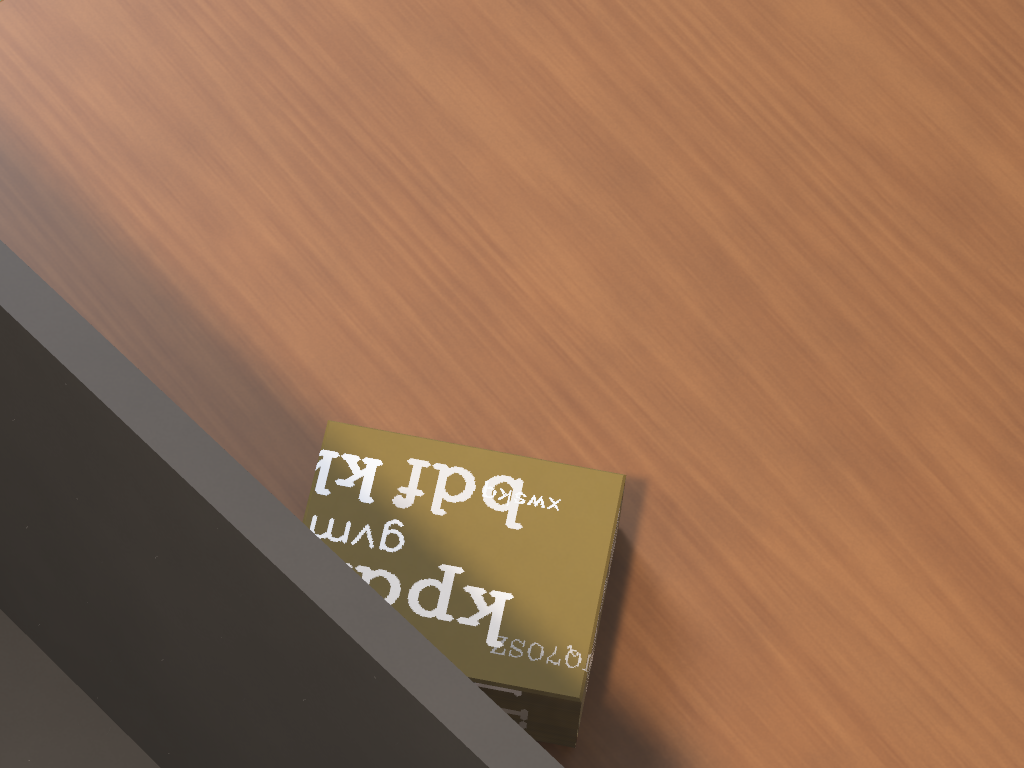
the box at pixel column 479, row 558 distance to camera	979 millimeters.
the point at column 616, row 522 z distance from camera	988 millimeters.
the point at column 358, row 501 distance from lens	986 millimeters.
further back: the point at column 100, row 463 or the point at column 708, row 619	The point at column 708, row 619.
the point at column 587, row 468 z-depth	996 millimeters.
